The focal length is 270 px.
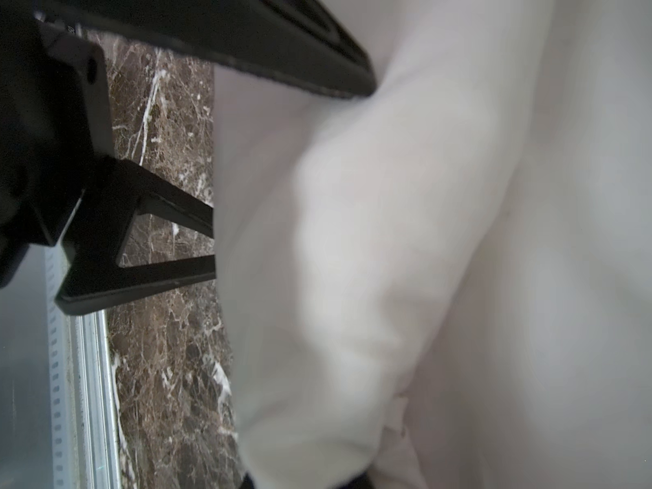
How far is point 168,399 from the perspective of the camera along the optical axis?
0.170 m

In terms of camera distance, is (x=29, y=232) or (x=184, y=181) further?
(x=184, y=181)

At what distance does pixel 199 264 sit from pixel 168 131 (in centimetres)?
13.9

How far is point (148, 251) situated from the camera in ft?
0.631

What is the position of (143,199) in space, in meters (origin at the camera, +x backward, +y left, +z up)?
(-0.103, 0.073, 0.017)

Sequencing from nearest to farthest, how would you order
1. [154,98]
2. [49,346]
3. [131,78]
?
[154,98]
[131,78]
[49,346]

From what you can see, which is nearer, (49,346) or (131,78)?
(131,78)

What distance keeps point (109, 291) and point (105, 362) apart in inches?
7.42

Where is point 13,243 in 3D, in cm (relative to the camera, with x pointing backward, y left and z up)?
(-7.3, 9.4, 0.0)

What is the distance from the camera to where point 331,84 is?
0.231 ft

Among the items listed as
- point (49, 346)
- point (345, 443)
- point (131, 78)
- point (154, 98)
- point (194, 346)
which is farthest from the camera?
point (49, 346)

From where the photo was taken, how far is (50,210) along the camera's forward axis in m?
0.080

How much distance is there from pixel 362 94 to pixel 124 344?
23.7 cm

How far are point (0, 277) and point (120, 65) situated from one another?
0.248 metres

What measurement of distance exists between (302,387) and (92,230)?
8.9 centimetres

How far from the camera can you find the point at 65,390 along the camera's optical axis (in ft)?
0.819

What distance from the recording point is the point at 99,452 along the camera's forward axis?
8.28 inches

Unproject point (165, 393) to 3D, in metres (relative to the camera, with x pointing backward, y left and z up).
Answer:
(-0.172, 0.108, -0.092)

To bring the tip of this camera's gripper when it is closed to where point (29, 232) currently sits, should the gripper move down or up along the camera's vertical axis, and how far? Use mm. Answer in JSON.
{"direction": "up", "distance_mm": 54}

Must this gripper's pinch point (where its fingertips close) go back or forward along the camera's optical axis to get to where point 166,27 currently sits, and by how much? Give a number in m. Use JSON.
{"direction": "back", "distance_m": 0.048}

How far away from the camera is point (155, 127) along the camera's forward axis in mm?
198

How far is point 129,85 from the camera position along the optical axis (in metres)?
0.223

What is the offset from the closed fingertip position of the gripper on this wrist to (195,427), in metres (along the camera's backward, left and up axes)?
(-0.060, 0.069, -0.051)

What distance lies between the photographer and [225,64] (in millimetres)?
57

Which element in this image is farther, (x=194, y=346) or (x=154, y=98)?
(x=154, y=98)

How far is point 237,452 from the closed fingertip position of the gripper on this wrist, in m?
0.077

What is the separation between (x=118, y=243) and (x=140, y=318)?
5.11 inches
